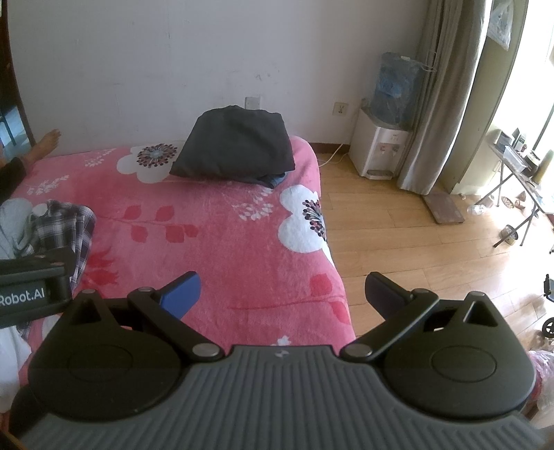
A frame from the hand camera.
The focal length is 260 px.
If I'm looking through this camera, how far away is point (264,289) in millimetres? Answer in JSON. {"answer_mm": 437}
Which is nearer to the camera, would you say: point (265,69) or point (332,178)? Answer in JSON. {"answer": "point (265,69)"}
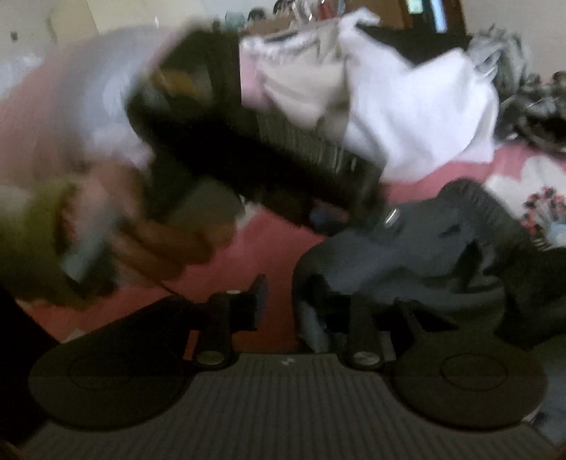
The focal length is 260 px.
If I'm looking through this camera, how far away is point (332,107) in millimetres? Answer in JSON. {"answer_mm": 289}
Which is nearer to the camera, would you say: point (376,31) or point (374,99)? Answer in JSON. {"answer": "point (374,99)"}
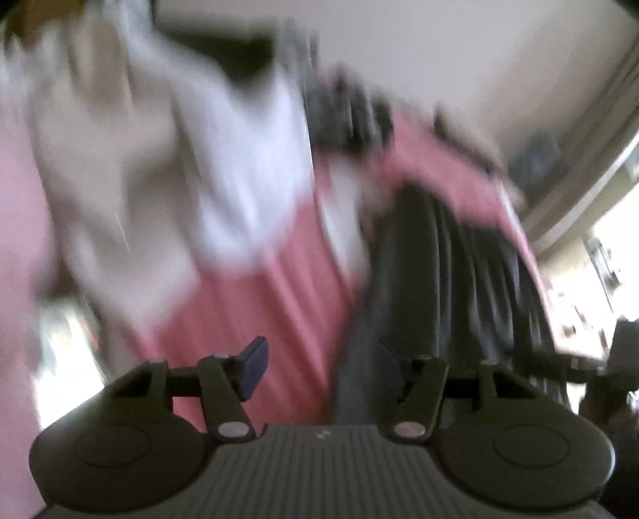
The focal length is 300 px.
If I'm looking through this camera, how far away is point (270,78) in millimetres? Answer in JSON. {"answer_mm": 283}
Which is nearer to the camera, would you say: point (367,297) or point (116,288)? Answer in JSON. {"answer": "point (116,288)"}
